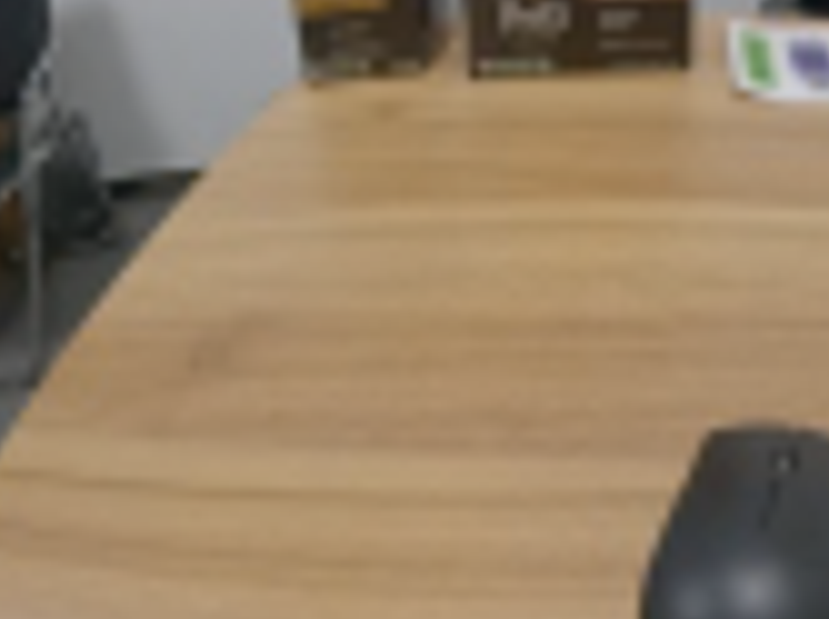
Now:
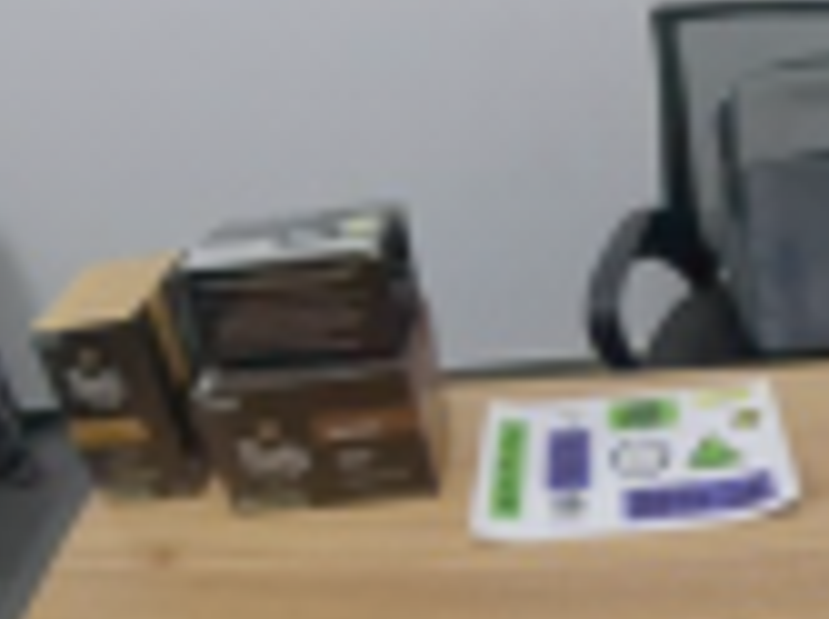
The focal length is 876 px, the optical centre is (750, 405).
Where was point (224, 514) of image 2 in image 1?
[457, 80]
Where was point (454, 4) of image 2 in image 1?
out of view
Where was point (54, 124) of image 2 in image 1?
out of view
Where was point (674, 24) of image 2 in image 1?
out of view
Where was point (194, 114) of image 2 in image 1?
out of view
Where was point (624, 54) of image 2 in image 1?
out of view
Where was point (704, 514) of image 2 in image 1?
out of view
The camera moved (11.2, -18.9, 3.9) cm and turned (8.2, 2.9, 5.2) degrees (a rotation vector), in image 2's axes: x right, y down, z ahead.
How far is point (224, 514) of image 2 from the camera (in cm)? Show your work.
Match in image 1: (457, 80)
Lens distortion: too large to triangulate
Depth ≈ 50.2 cm
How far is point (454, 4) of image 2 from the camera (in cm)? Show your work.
Match in image 1: out of view, so can't triangulate
Depth ≈ 141.5 cm
